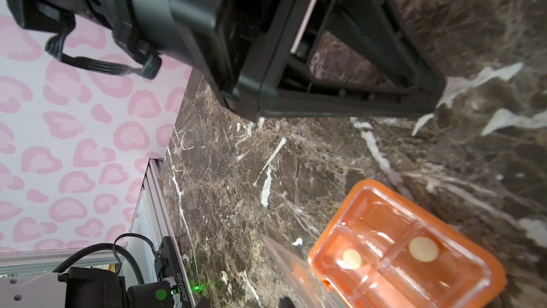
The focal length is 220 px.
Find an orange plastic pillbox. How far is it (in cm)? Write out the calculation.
Pixel: (412, 285)
Endpoints: (346, 305), (446, 223)
Apparent span = √((446 - 346)² + (305 - 223)²) = 129 px
Real span ≈ 6.3 cm
Distance from the camera = focal length × real span / apparent span = 220 × 6.3 / 129 = 10.7 cm
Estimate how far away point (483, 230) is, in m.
0.10
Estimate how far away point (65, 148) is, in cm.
43.8
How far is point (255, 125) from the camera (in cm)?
23.1
